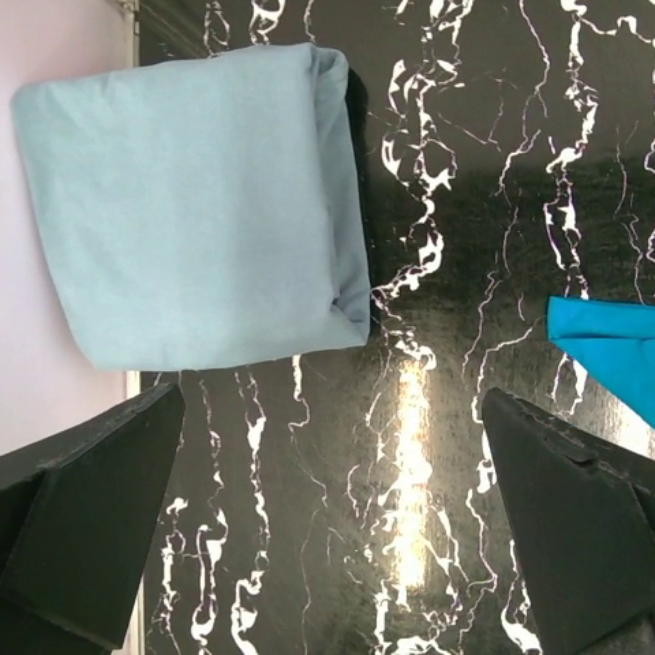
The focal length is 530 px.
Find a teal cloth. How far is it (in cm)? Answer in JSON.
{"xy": [193, 184], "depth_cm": 35.4}
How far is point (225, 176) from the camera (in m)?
0.345
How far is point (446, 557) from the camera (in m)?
0.381
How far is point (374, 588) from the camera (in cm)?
40.0
